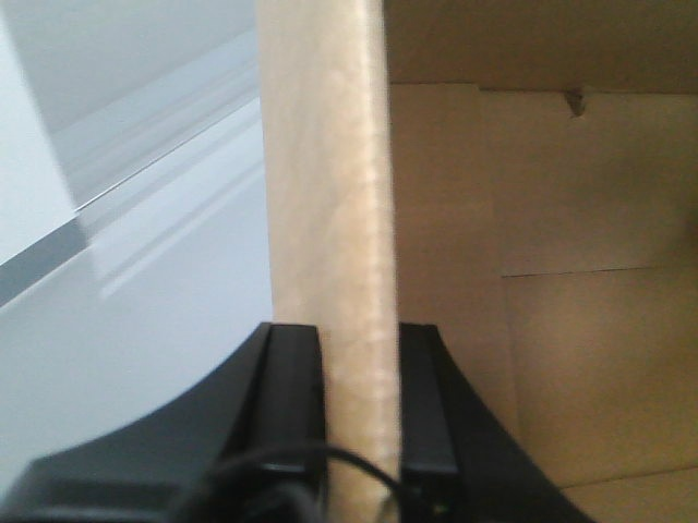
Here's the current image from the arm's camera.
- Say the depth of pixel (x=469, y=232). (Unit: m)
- That's 0.343m.
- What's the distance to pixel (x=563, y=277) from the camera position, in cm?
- It's roughly 35.9cm from the lens.
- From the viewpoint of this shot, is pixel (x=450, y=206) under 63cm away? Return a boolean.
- true
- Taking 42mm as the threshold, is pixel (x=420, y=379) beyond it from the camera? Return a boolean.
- true
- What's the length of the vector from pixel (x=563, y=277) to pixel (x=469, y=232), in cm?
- It comes to 7.5cm.
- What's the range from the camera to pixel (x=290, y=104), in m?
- Somewhere near 0.142m.
